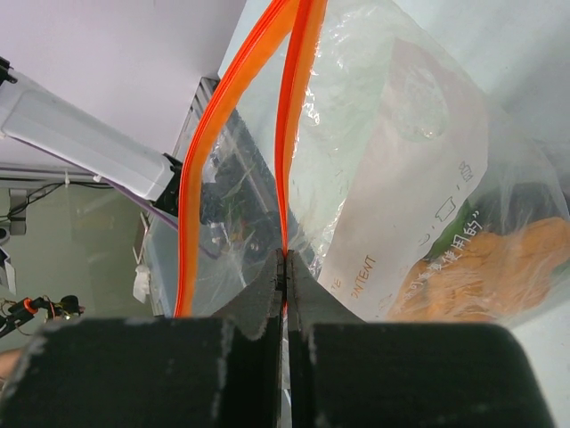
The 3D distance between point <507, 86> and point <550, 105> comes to 3.7cm.
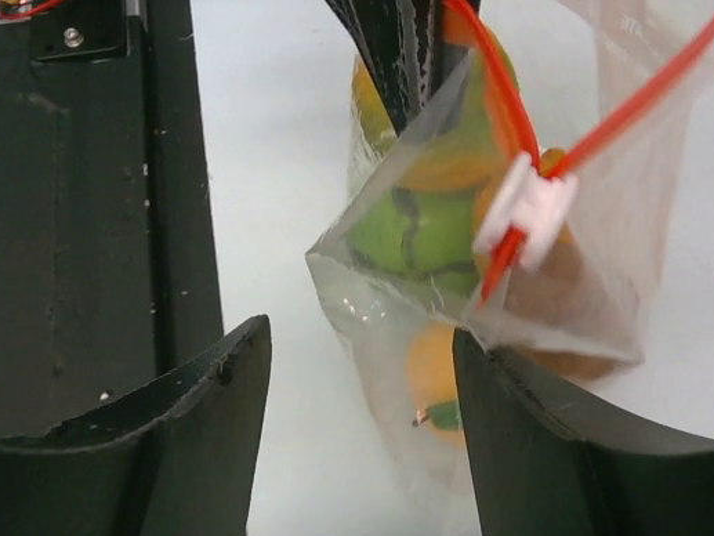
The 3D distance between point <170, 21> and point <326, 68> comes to 13.9cm.
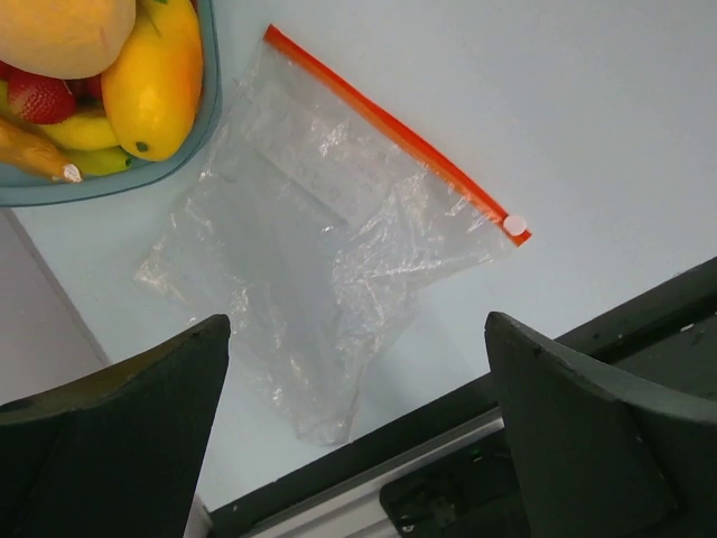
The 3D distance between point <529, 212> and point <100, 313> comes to 39.1cm.
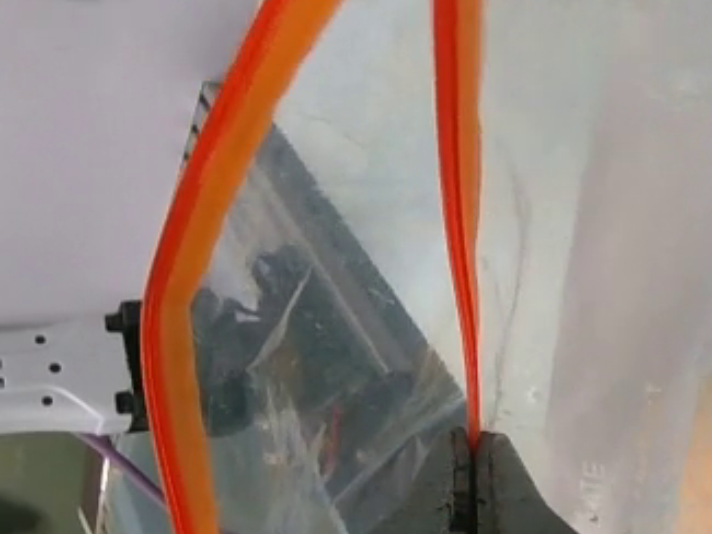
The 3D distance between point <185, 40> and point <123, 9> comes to 5.6cm.
